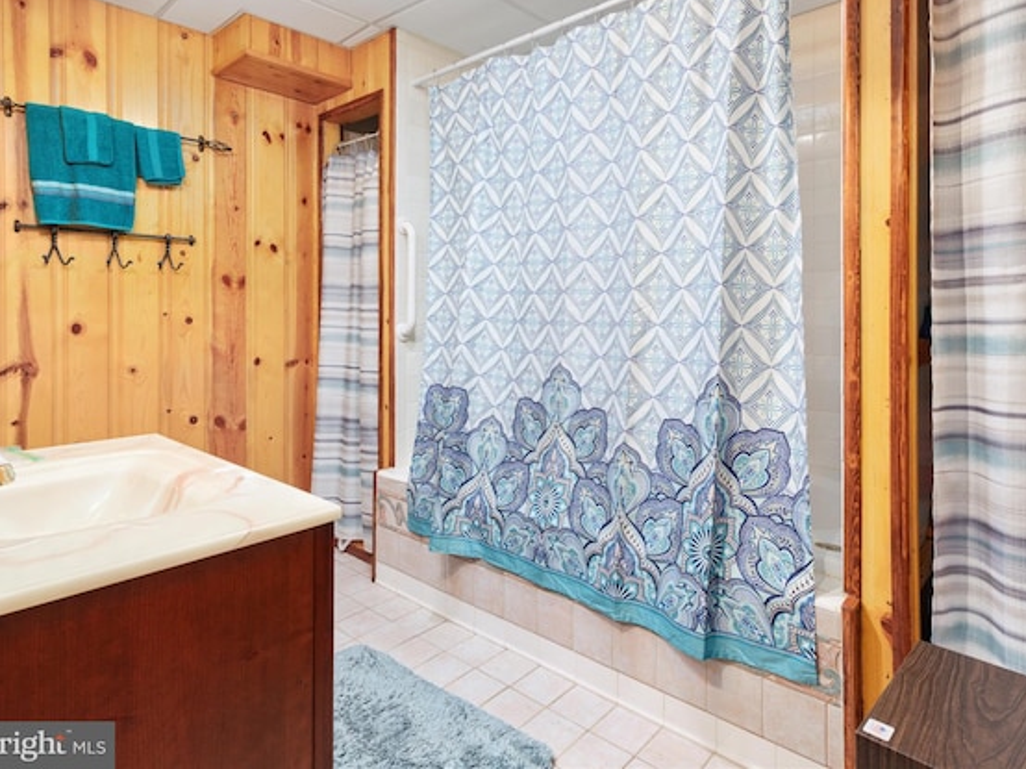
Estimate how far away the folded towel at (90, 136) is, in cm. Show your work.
Endpoints: (86, 110), (86, 165)
Actual size: about 19.7 cm
Apparent size = 165 - 110 = 55 px
Focal length: about 610 px
Depth = focal length * actual size / apparent size = 610 * 19.7 / 55 = 218.5 cm
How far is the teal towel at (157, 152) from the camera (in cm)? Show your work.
Endpoints: (159, 128), (159, 186)
Actual size: about 22.3 cm
Apparent size = 186 - 128 = 58 px
Depth = focal length * actual size / apparent size = 610 * 22.3 / 58 = 234.5 cm
